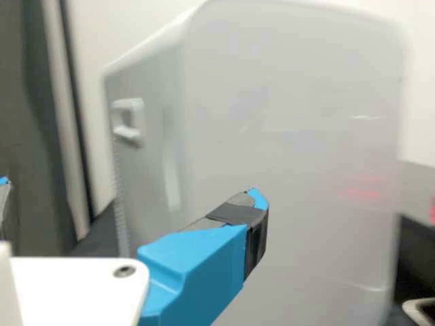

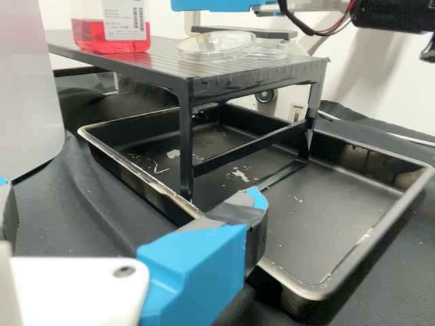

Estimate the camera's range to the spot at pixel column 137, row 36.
approximately 36.9 cm
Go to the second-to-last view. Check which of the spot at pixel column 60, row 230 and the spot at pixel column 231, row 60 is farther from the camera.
the spot at pixel column 60, row 230
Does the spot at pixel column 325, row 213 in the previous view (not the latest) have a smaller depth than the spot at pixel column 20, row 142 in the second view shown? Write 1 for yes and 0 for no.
1
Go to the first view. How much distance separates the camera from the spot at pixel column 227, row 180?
approximately 22.7 cm
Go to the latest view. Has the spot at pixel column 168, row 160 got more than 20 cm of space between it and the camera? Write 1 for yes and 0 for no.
1
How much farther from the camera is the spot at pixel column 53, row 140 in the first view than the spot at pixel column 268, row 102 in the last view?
60.6 cm
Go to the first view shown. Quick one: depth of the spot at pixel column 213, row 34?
approximately 20.7 cm
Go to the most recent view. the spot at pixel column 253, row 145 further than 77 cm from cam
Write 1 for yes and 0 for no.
0
